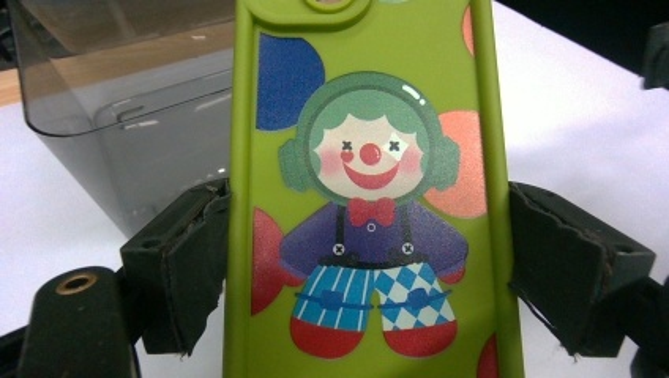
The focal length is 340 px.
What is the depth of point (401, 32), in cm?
9.4
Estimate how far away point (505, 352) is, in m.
0.081
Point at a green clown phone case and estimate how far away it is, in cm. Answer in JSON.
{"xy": [368, 293], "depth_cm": 8.3}
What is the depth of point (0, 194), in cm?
23.3
